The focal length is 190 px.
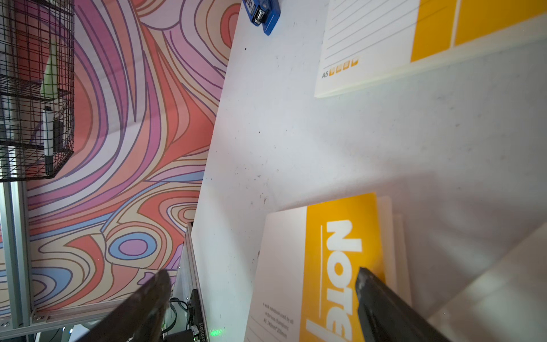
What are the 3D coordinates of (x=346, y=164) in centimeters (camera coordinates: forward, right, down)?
(14.8, 6.3, -0.4)

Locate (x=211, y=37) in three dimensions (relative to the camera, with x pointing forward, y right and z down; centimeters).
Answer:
(46.6, -12.9, -30.3)

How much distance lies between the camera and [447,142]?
99 mm

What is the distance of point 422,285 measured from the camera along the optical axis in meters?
0.101

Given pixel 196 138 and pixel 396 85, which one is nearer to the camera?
pixel 396 85

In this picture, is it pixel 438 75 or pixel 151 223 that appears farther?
pixel 151 223

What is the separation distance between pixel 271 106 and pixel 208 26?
344 mm

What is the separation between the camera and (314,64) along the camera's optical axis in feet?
0.629

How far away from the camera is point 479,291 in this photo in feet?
0.273

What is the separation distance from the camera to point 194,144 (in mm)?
538

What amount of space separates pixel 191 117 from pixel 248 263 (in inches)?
15.53

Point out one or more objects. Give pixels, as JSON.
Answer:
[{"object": "yellow band", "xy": [340, 266]}]

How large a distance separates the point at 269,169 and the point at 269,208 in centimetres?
4.5

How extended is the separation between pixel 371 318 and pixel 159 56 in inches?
21.60

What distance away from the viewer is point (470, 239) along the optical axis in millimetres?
88

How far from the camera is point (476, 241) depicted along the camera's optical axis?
0.282 feet

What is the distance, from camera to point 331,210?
0.149 m

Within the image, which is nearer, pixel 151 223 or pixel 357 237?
pixel 357 237
